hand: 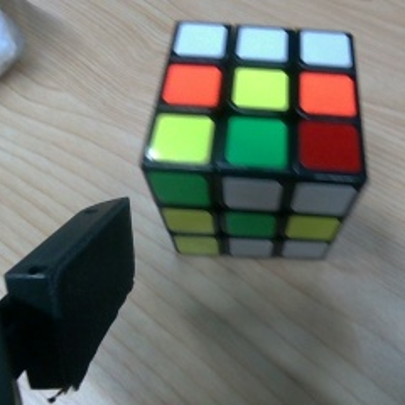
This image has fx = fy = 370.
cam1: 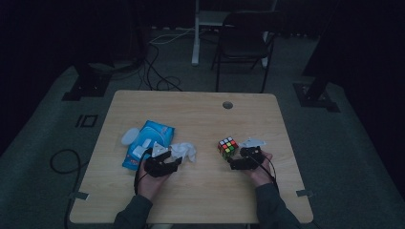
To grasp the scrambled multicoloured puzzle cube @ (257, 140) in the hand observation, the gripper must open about 2 inches.
